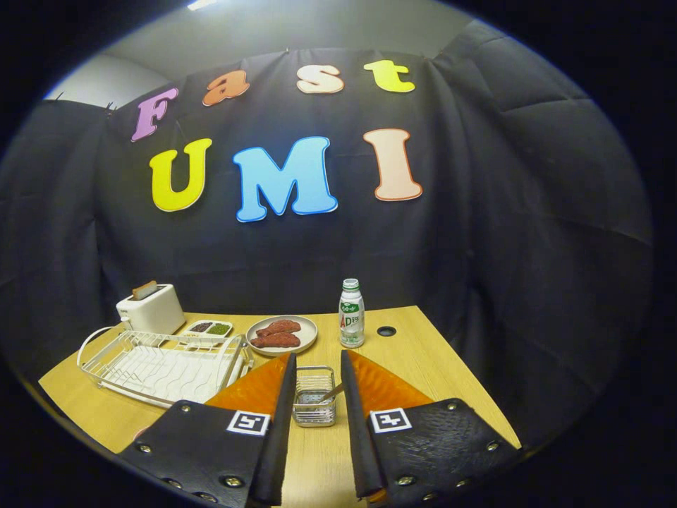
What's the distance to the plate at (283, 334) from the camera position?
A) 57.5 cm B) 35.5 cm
A) 57.5 cm
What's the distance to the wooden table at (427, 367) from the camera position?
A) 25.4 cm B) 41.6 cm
B) 41.6 cm
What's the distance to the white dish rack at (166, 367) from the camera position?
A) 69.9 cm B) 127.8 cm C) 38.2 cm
C) 38.2 cm
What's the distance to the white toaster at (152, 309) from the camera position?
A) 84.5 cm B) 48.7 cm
B) 48.7 cm
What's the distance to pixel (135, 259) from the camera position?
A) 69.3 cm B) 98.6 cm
A) 69.3 cm
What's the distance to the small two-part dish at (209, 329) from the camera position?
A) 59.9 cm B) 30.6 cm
A) 59.9 cm
